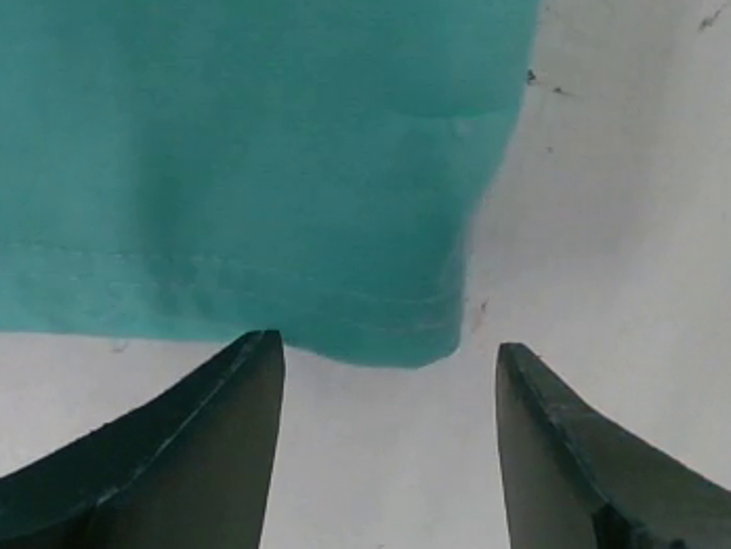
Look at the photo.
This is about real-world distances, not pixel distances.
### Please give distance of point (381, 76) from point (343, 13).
Approximately 1.2 centimeters.

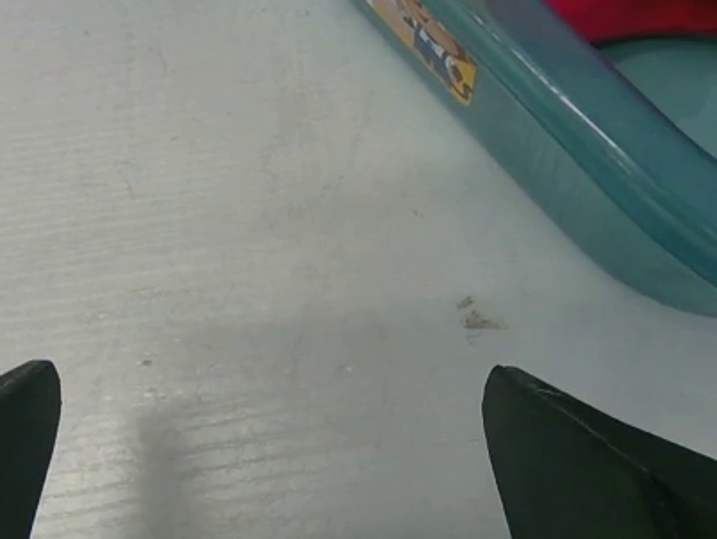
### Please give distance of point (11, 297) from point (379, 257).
Approximately 10.4 centimeters.

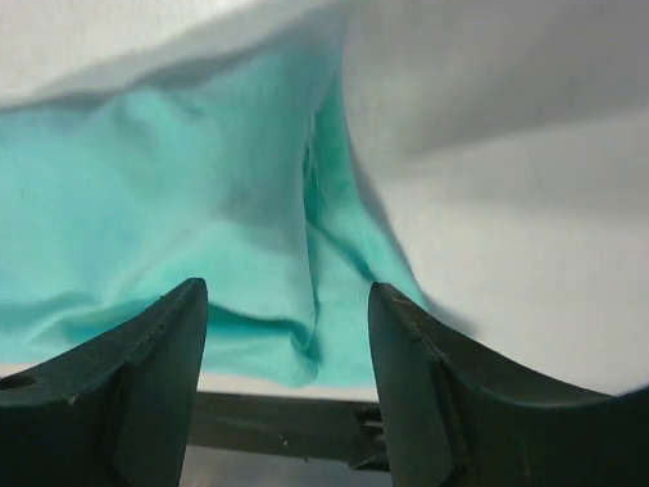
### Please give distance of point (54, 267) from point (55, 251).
Approximately 1.3 centimeters.

